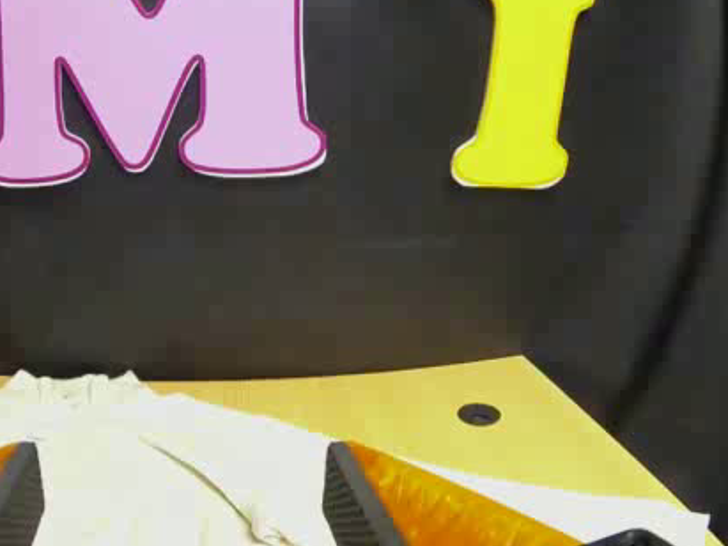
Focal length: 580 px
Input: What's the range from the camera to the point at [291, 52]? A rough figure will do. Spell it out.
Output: Twenty inches.
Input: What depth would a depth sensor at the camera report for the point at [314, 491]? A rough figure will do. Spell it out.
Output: Twenty-one inches.
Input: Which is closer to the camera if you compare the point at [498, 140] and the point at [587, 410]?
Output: The point at [498, 140].
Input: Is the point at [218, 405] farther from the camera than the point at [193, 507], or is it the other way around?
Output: The point at [218, 405].
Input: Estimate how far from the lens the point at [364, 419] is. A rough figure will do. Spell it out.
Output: Twenty-seven inches.
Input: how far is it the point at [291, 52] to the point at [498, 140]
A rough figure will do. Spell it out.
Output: Eleven inches.
